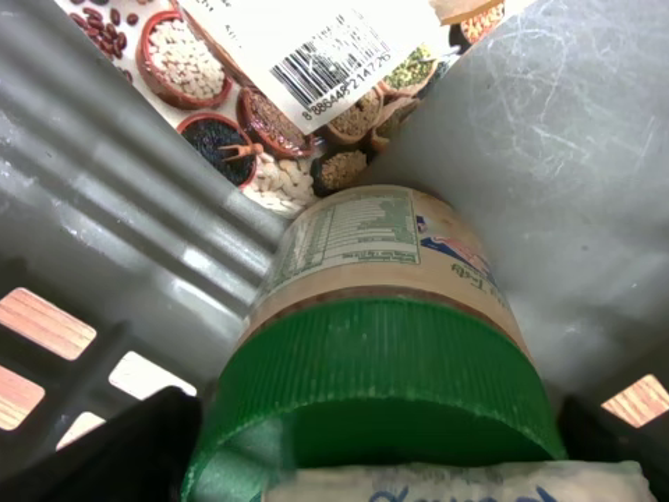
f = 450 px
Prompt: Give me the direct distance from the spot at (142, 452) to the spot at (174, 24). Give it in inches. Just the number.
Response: 3.3

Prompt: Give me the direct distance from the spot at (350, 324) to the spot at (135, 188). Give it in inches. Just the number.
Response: 3.8

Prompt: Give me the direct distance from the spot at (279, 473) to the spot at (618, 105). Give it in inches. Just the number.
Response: 4.8

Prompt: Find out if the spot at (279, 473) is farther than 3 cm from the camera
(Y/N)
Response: Y

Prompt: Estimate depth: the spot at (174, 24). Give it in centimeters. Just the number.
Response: 9.8

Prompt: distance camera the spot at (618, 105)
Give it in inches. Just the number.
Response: 4.5

